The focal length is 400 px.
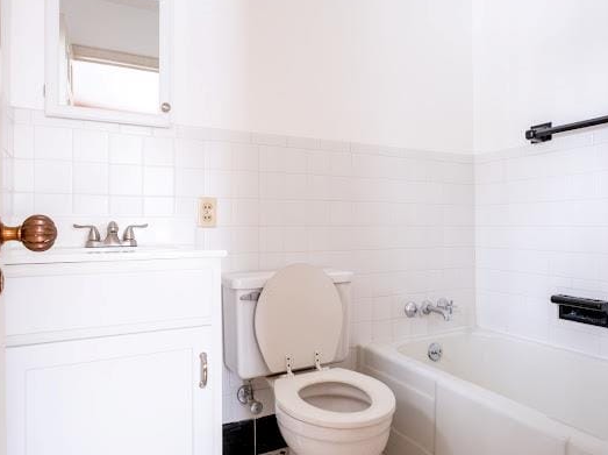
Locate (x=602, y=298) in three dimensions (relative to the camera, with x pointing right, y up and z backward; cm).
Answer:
(126, -30, -173)

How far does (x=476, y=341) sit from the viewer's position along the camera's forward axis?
7.01ft

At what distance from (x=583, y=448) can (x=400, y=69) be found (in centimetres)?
174

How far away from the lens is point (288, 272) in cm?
159

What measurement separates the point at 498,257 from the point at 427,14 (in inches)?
53.5

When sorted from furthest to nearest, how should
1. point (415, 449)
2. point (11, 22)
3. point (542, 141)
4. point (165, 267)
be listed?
point (542, 141)
point (415, 449)
point (11, 22)
point (165, 267)

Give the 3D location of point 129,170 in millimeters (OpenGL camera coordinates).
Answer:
(-658, 215, -1508)

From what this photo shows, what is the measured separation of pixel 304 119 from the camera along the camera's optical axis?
1.85 meters

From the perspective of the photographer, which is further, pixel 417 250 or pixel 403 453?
pixel 417 250

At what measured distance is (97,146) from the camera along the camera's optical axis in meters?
1.46

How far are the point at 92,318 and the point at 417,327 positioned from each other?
5.28ft

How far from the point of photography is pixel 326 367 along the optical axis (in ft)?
5.53

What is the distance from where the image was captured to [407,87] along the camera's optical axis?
6.94 ft

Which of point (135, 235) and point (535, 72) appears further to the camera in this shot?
point (535, 72)

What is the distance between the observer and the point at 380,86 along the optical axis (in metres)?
2.04

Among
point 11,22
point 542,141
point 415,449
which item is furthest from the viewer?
point 542,141

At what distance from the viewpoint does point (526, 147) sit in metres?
2.04

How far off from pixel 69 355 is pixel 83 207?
626 mm

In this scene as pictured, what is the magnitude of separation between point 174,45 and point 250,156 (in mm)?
522

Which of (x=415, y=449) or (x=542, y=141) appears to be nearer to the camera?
(x=415, y=449)

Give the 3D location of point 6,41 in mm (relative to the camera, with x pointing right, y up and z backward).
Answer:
(-962, 601, -1281)

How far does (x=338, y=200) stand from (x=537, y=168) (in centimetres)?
99

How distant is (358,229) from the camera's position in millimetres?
1969
